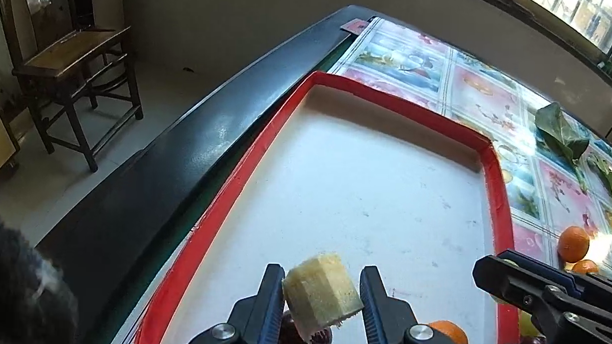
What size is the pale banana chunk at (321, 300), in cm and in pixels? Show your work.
Actual span ≈ 2.4 cm
Edges: (301, 263), (335, 324)
Apparent span = √((335 - 301)² + (324 - 263)²) = 70 px
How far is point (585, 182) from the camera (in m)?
0.344
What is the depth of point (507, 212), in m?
0.216
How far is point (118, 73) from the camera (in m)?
1.354
